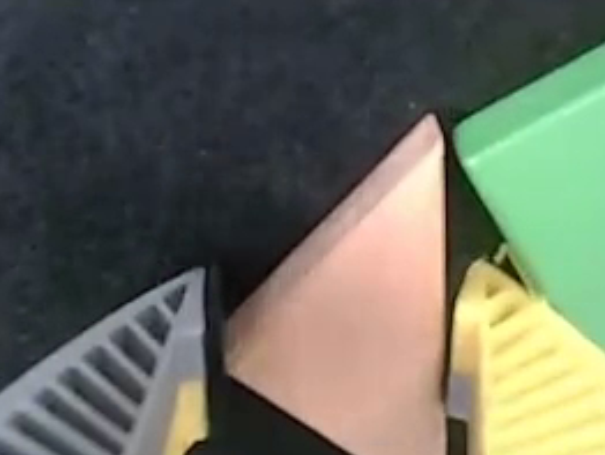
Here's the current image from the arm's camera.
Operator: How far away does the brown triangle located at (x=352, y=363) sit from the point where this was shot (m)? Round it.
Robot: 0.12 meters
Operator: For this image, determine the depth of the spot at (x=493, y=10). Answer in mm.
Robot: 105 millimeters
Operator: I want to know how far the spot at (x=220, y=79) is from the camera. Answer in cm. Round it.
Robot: 11 centimeters
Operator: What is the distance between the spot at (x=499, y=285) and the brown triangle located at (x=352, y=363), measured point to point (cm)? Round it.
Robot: 2 centimeters
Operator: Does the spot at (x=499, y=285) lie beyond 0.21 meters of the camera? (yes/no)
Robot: no
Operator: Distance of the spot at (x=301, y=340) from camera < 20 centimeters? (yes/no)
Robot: yes
